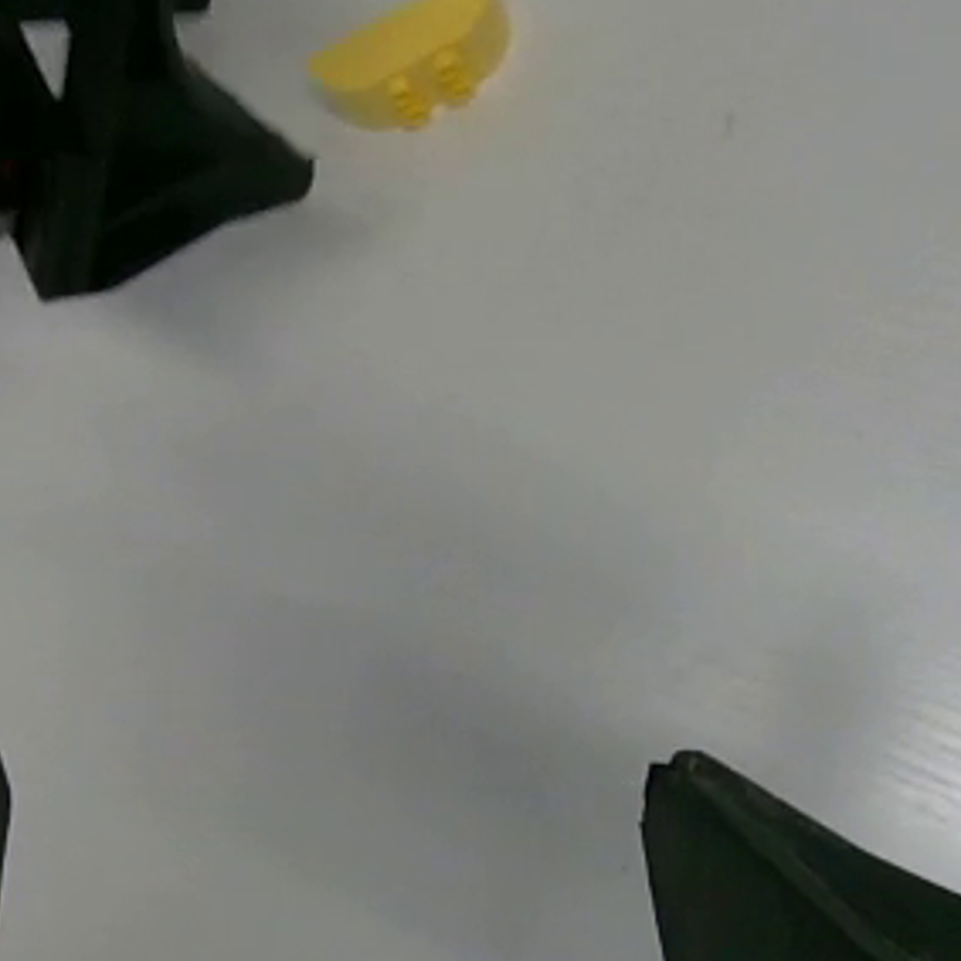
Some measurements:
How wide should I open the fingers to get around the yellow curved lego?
32 millimeters
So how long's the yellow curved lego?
59 millimeters
